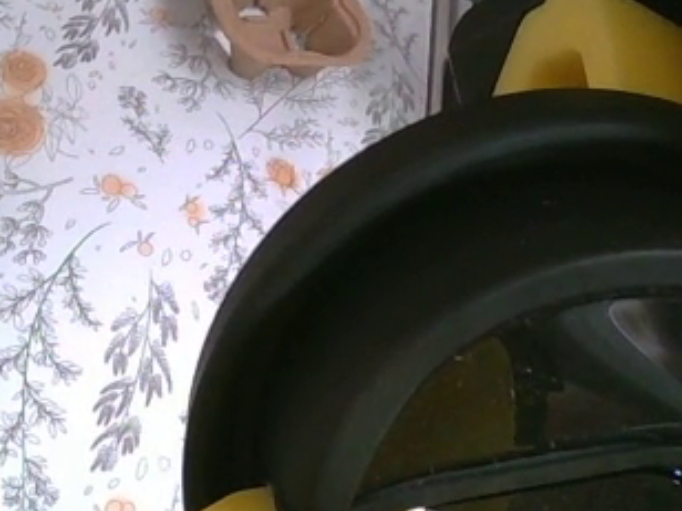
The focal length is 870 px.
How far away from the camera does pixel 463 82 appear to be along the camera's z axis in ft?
0.382

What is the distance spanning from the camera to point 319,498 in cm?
8.2

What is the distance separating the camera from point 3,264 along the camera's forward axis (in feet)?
1.409

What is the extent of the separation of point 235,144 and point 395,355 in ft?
1.511

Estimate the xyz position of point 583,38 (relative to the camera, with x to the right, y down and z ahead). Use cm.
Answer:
(2.8, -2.5, 9.9)

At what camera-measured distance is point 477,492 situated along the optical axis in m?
0.091

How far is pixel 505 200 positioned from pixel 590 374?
21 millimetres

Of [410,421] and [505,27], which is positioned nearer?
[410,421]

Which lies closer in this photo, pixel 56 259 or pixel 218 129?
pixel 56 259

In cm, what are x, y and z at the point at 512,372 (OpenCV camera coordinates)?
(1.8, 1.2, 9.1)

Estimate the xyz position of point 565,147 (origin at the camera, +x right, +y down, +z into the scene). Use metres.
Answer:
(0.022, -0.011, 0.087)

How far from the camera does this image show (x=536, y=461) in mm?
92

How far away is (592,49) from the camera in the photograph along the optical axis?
0.098 metres

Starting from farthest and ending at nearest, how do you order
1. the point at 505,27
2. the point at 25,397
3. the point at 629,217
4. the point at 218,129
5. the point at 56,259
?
the point at 218,129, the point at 56,259, the point at 25,397, the point at 505,27, the point at 629,217

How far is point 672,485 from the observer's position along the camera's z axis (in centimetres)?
9.9

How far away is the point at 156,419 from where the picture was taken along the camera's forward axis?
0.426m

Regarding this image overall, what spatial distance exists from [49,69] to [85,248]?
12.0cm

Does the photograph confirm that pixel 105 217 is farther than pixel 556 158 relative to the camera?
Yes

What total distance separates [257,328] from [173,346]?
1.204ft

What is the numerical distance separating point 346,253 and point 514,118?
2.2cm

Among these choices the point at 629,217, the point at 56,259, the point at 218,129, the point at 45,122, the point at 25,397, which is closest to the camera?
the point at 629,217

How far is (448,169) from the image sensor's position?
0.088 metres

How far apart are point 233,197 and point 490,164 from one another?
42.8cm
